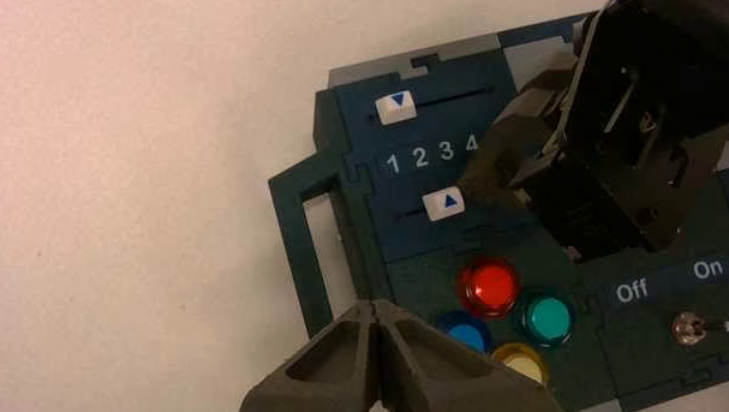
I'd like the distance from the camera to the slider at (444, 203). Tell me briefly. About 0.28 metres.
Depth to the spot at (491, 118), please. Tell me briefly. Approximately 0.29 metres.
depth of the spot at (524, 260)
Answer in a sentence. It's 0.28 metres away.
